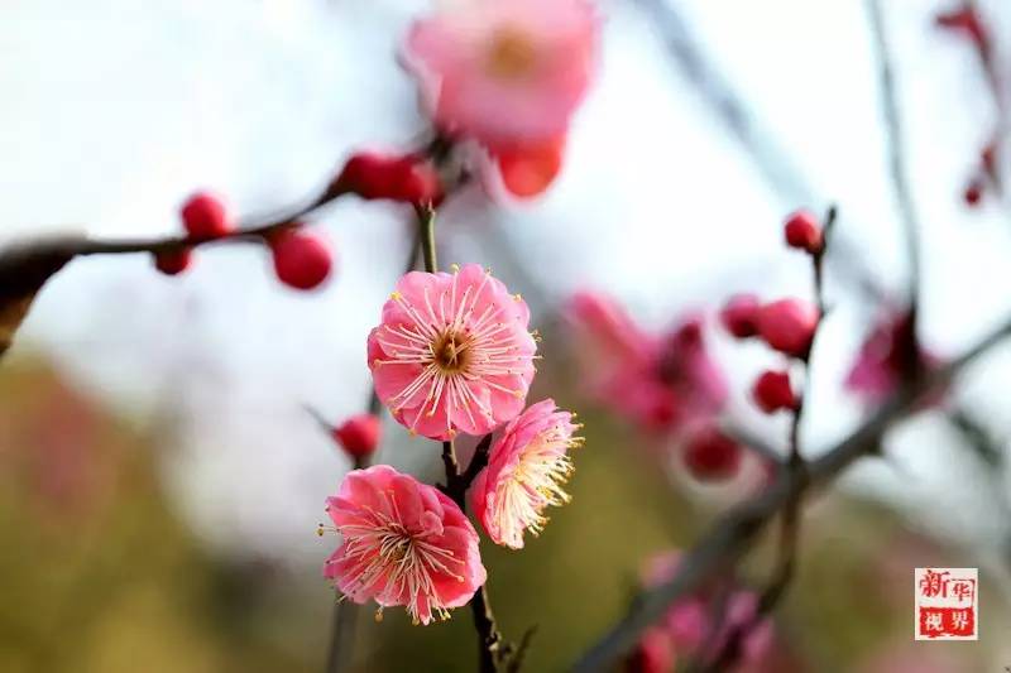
Measured across, the small flower below at <402, 544> comes to 24 millimeters.
